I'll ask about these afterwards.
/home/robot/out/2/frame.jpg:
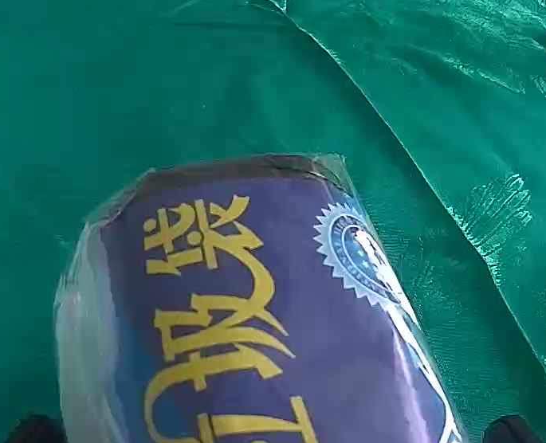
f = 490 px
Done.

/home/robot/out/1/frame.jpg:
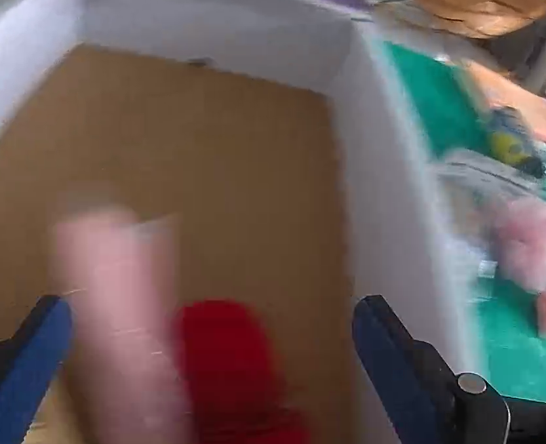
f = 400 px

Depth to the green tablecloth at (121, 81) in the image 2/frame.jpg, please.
I'd estimate 22.0 cm.
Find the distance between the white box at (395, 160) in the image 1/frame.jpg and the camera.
25.1 cm, roughly.
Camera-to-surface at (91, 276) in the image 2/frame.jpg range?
I'd say 8.6 cm.
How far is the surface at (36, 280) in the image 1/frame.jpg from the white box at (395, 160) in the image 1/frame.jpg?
approx 23.5 cm
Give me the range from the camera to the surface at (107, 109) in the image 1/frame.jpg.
Close to 31.6 cm.
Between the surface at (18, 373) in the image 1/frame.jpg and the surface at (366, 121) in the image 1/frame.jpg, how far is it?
Straight line: 29.5 cm.
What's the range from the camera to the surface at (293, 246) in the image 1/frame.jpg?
28.6 cm.
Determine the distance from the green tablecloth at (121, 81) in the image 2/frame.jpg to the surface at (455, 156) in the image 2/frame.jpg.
15.3 cm
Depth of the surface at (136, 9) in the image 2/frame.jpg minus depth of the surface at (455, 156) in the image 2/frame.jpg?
9.8 cm behind.
